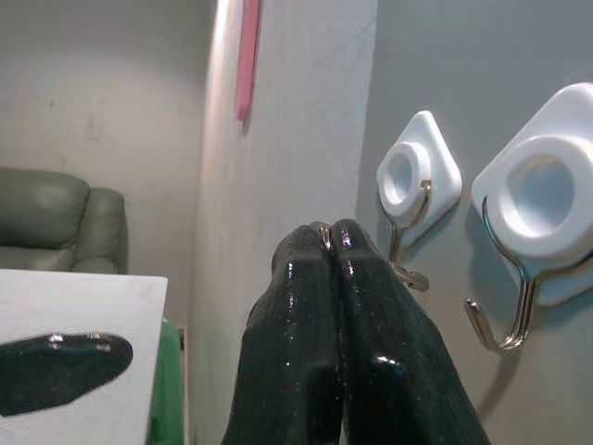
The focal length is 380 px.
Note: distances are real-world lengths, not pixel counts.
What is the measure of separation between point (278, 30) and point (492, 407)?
15.33 inches

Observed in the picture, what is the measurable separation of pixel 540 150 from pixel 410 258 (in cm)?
6.9

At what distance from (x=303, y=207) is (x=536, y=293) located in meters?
0.20

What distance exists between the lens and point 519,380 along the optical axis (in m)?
0.10

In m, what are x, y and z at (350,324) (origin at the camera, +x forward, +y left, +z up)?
(0.064, -0.010, -0.018)

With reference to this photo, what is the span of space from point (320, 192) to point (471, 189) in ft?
0.47

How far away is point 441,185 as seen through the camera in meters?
0.12

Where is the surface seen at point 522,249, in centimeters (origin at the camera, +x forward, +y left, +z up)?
(8.9, -5.4, -0.7)

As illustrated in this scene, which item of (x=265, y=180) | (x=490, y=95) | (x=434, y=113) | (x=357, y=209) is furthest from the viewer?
(x=265, y=180)

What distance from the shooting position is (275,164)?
0.37 meters

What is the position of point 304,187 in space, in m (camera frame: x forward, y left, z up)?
(0.282, -0.007, 0.023)

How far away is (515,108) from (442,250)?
50mm

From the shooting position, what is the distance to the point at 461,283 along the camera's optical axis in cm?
11.9

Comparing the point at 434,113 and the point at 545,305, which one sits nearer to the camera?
the point at 545,305

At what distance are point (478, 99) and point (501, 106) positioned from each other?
10 mm

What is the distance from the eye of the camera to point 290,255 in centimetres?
7.8

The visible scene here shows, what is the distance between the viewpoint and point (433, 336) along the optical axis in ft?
0.21

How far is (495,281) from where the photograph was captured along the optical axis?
10.6 centimetres

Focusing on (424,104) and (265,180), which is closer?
(424,104)

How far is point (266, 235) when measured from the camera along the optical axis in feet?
1.28

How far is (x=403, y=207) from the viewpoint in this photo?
0.14 m

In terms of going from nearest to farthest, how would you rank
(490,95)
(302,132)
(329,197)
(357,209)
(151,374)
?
(490,95), (357,209), (329,197), (302,132), (151,374)

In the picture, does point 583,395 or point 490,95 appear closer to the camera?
point 583,395
